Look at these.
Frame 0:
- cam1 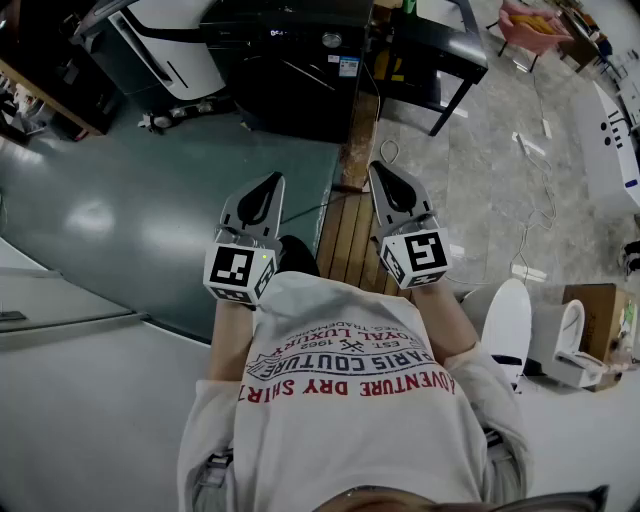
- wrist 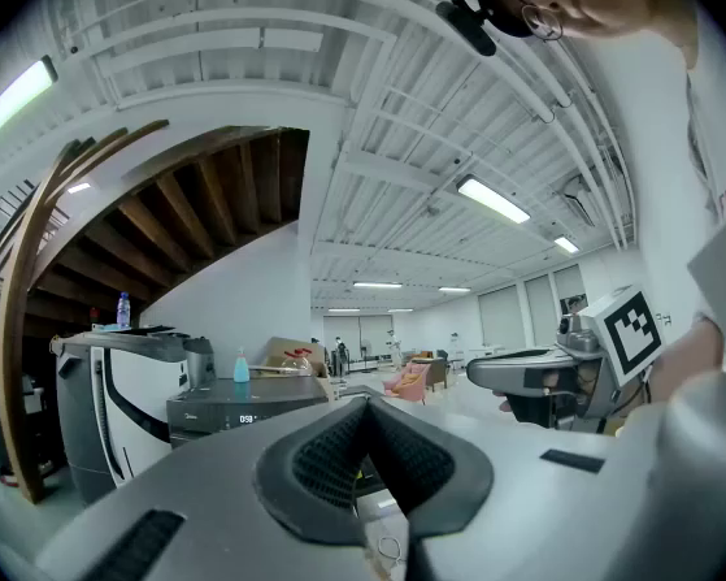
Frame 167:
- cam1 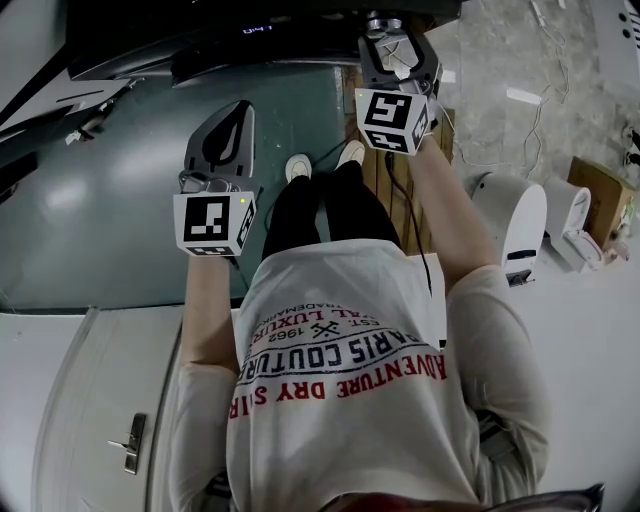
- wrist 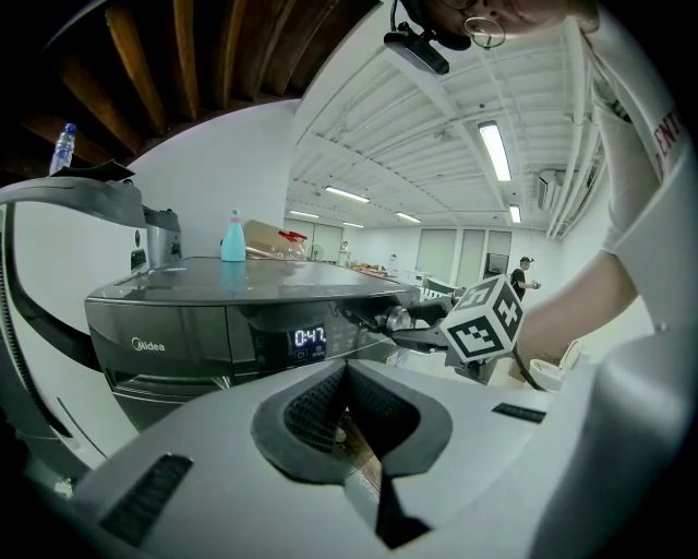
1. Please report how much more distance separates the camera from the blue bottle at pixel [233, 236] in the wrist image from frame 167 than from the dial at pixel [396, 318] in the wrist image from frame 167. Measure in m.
0.18 m.
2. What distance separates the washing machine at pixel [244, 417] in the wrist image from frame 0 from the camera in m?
0.51 m.
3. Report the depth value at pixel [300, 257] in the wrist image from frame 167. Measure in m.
1.00 m.
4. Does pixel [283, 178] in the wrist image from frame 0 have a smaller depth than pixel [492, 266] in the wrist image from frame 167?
Yes.
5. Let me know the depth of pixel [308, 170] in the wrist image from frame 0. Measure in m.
1.46 m.
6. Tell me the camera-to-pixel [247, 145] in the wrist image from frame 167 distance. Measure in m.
1.14 m.
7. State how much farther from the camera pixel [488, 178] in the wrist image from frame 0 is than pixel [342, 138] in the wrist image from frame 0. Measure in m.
0.58 m.
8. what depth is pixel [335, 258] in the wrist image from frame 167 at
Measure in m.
6.14 m.
